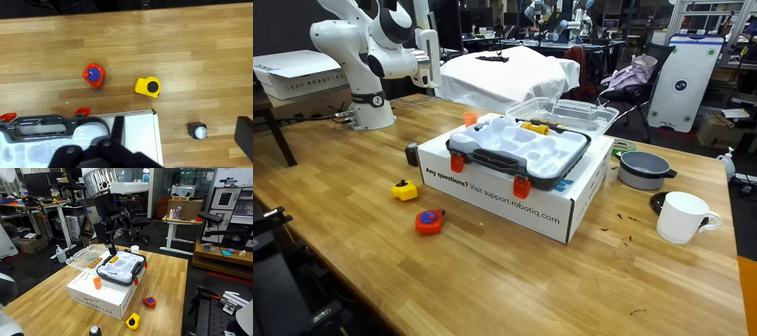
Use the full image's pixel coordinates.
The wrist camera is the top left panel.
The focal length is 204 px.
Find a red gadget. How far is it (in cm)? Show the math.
Pixel: (94, 74)
Edge pixels: (87, 66), (102, 82)
Apparent span = √((102 - 87)² + (82 - 66)²) = 22 px
Actual span ≈ 5.7 cm
Depth = focal length × actual span / apparent span = 204 × 5.7 / 22 = 52.9 cm
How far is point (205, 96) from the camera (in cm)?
56.3
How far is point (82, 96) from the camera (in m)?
0.56
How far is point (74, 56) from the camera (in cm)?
55.2
